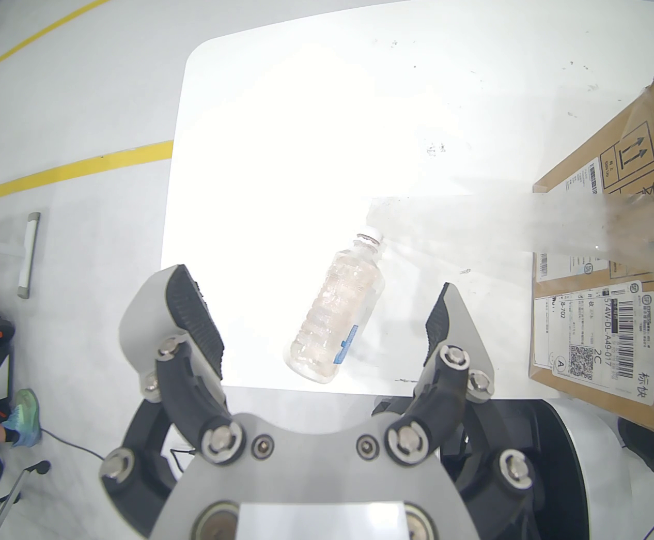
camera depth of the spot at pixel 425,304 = 306 millimetres
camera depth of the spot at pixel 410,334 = 303 millimetres
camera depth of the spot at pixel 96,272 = 1115 millimetres
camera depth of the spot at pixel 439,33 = 357 millimetres
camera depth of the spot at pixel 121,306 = 1067 millimetres
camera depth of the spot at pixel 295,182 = 354 millimetres
